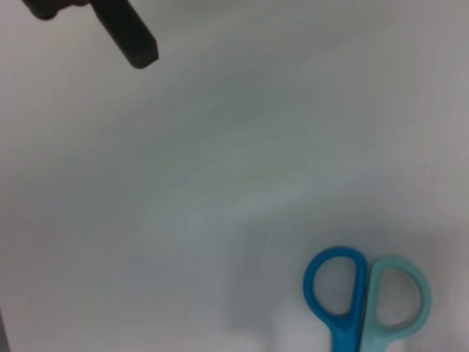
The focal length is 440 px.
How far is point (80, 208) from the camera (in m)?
0.223
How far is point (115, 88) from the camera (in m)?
0.228
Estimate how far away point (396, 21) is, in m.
0.207
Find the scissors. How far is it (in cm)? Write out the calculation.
Pixel: (355, 333)
Edges: (305, 299), (431, 299)
Span in pixels = 431 - 305 = 126 px
Actual span: about 5.2 cm
Distance = focal length * actual span / span in pixels = 440 * 5.2 / 126 = 18.2 cm
